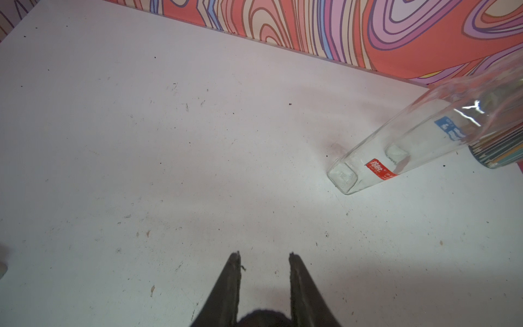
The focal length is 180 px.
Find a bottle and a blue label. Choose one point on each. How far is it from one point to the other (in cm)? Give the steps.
Bottle: at (473, 107), depth ≈ 15.6 cm
Blue label: at (445, 124), depth ≈ 17.0 cm
Offset in the image plane ≈ 1.5 cm
Depth offset = 17.0 - 15.6 = 1.4 cm
Total distance = sqrt(offset in the image plane^2 + depth offset^2) = sqrt(1.5^2 + 1.4^2) = 2.1 cm
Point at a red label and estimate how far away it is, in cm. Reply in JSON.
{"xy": [374, 165], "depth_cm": 24.1}
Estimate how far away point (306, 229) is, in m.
0.29
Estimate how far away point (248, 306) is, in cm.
6.3
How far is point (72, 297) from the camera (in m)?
0.20
